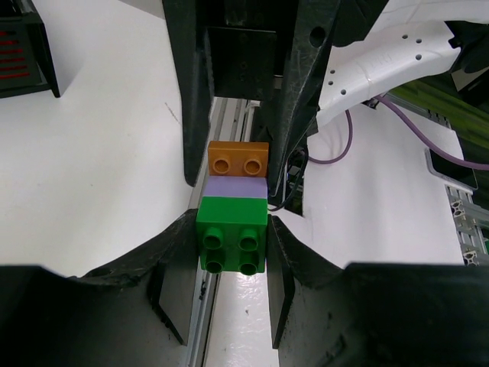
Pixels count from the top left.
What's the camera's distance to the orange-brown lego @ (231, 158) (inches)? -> Maybe 6.2 in.
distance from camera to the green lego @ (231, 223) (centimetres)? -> Roughly 13.2 cm.
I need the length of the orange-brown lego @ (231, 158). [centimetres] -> Somewhere around 3.1 cm.
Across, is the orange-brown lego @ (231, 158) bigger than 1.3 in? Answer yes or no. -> no
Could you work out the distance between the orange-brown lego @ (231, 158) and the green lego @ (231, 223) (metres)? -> 0.041 m or so.
